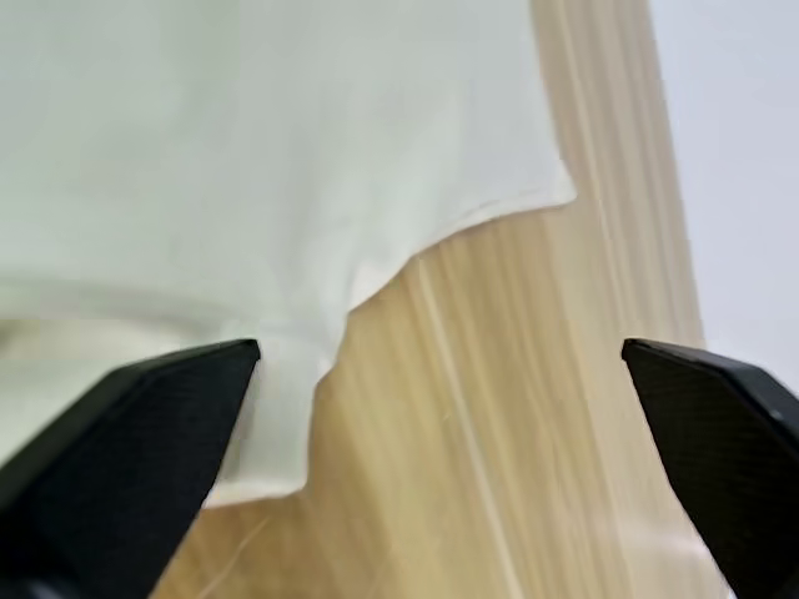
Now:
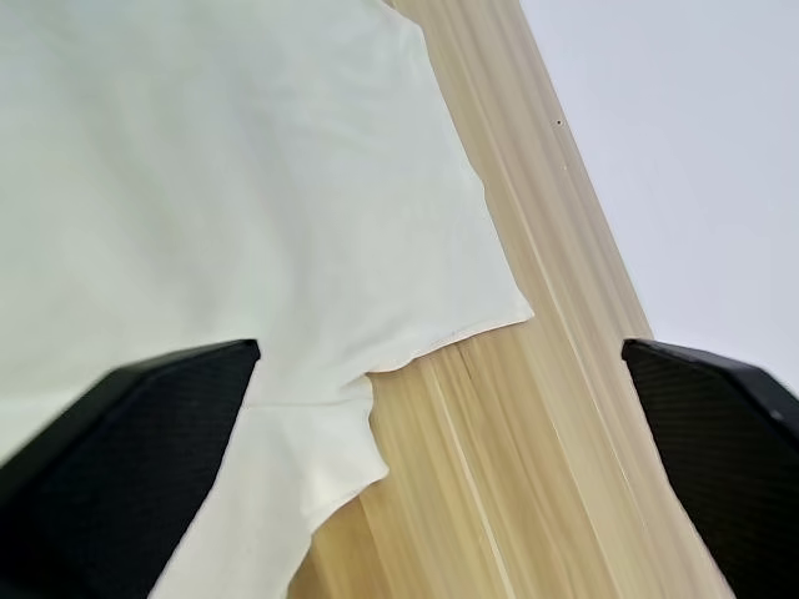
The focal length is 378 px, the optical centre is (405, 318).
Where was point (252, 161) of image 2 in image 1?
out of view
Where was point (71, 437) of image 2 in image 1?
on the gripper
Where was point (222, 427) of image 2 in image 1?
on the gripper
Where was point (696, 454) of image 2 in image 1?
on the gripper
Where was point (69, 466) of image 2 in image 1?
on the gripper
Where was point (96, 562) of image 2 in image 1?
on the gripper
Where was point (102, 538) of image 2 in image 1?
on the gripper
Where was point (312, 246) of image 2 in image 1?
out of view
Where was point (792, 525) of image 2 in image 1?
on the gripper
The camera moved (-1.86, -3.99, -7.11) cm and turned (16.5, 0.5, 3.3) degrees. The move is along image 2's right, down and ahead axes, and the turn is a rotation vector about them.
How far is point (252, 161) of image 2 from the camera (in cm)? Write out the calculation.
Same point in image 1: out of view, so can't triangulate
Depth by eye ≈ 20.9 cm
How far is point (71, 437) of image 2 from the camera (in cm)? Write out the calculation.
Same point in image 1: it moves with the camera, so can't triangulate
Depth by eye ≈ 5.3 cm
